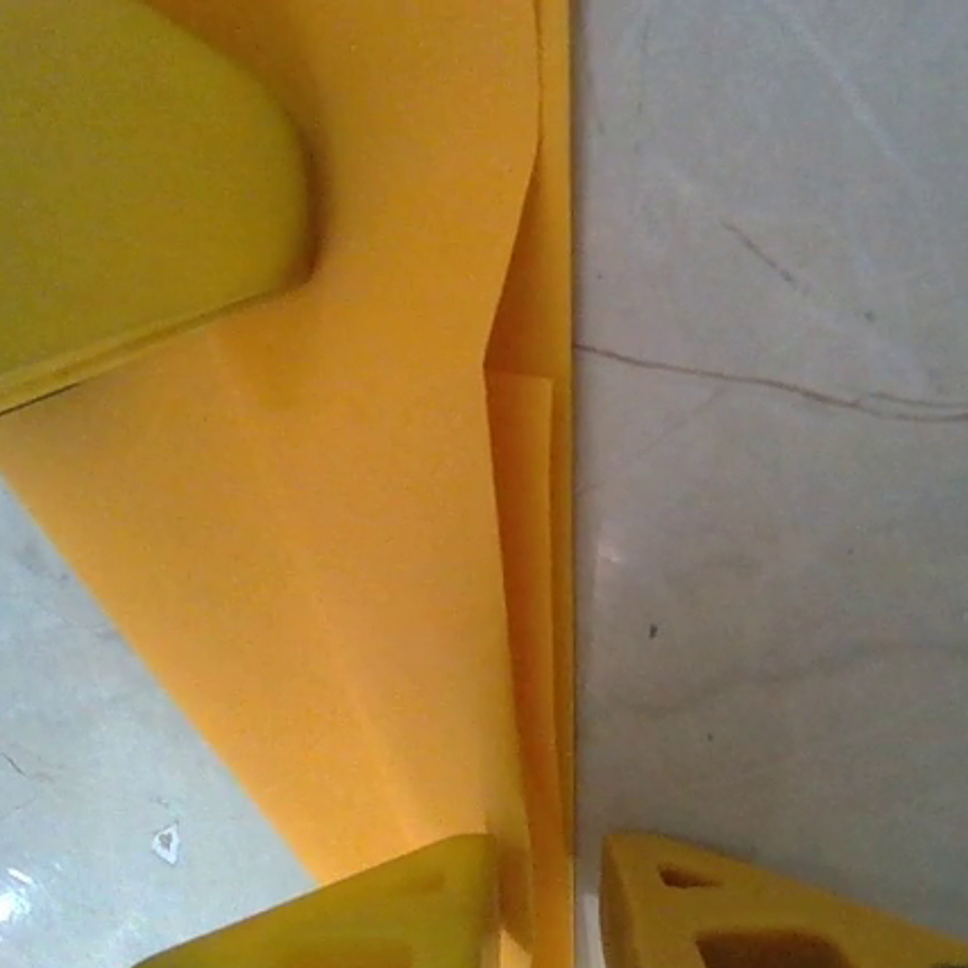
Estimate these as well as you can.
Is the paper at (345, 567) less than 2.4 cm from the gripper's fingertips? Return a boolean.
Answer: False
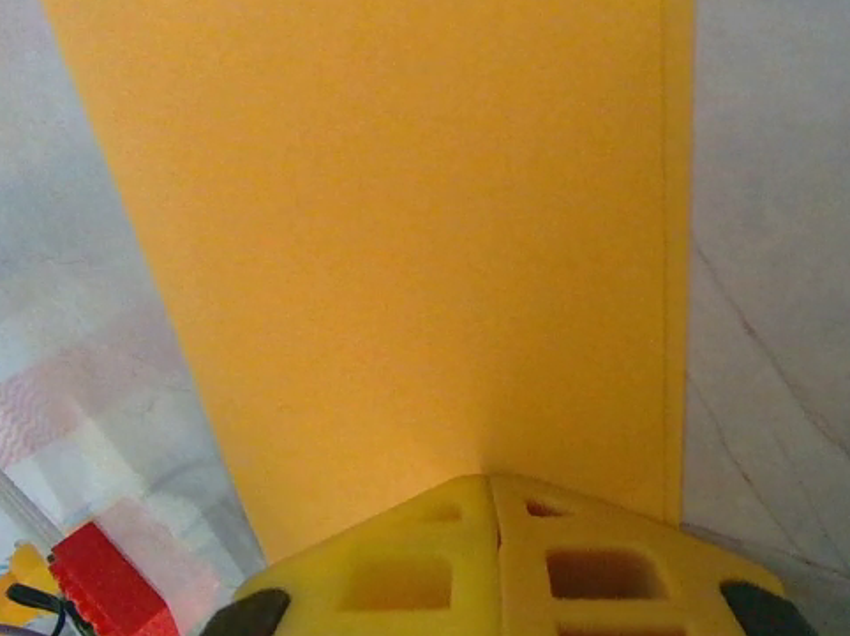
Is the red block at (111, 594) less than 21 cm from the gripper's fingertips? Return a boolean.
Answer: False
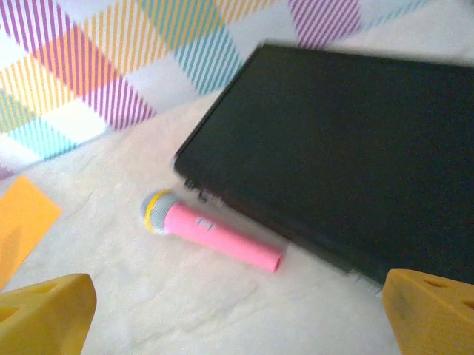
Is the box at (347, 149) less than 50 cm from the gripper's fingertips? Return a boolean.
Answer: True
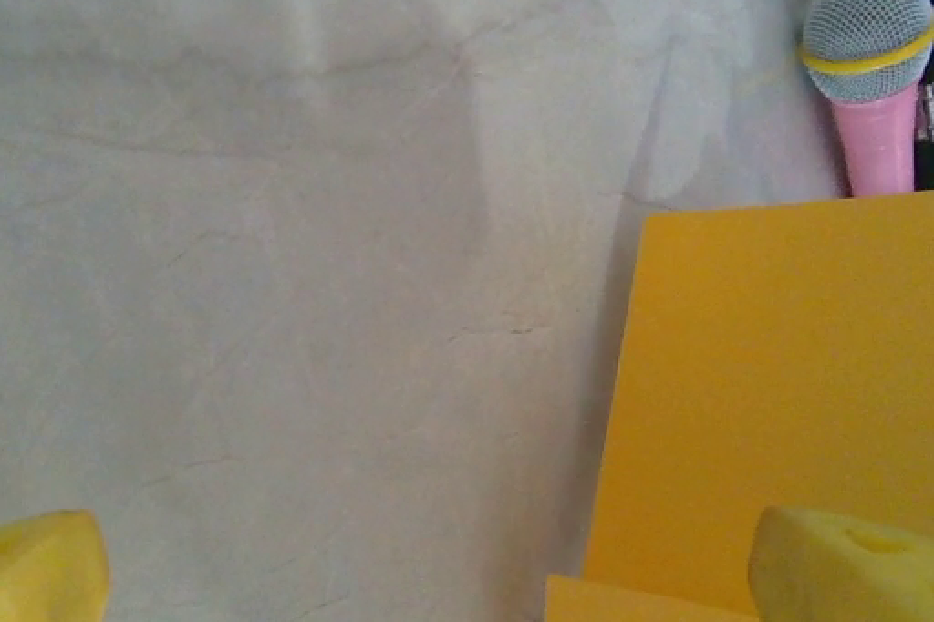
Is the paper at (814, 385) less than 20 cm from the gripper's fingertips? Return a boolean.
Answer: True
